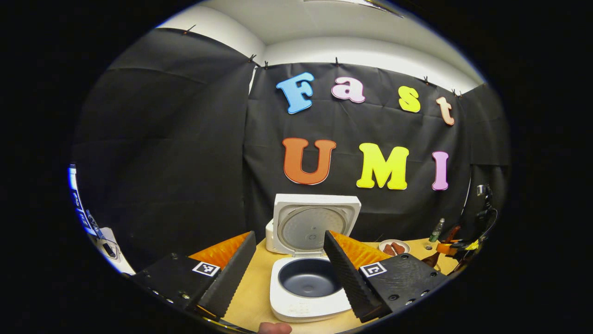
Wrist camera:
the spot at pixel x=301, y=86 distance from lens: 87 centimetres
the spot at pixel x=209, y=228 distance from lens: 69 centimetres
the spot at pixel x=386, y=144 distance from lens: 77 centimetres
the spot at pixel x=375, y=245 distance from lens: 63 centimetres
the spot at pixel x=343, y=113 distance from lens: 83 centimetres
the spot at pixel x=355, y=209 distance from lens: 36 centimetres
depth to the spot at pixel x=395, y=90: 72 centimetres
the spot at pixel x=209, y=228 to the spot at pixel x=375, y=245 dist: 96 centimetres
